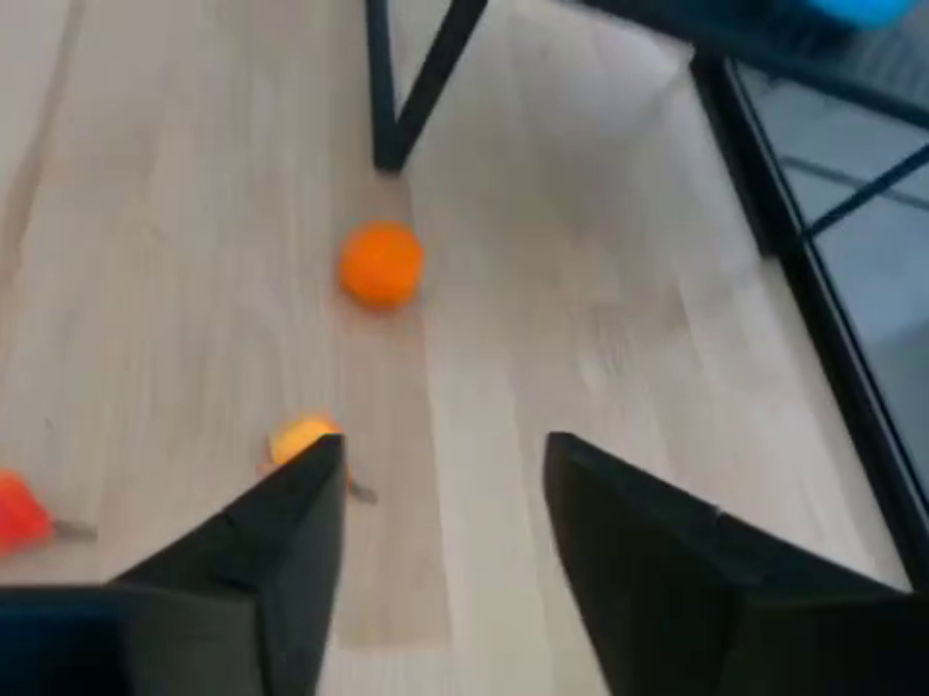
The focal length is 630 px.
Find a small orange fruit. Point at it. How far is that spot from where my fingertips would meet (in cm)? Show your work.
Where the fingertips would meet: at (442, 458), depth: about 10.9 cm
Small orange fruit: at (382, 254), depth: about 29.9 cm
Forward = object depth - fingertip depth = 29.9 - 10.9 = 19.0 cm
Right of the fingertips: about -1.0 cm
Down from the fingertips: about -6.5 cm
Straight-line distance = sqrt(forward^2 + right^2 + down^2) = sqrt(19.0^2 + (-1.0)^2 + (-6.5)^2) = 20.1 cm
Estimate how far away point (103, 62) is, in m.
0.33
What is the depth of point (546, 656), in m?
0.27
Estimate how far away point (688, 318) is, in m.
0.40
